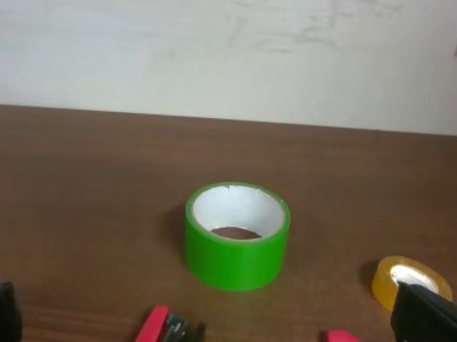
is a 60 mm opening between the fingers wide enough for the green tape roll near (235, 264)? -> No
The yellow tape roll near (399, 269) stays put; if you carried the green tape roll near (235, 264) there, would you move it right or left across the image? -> Right
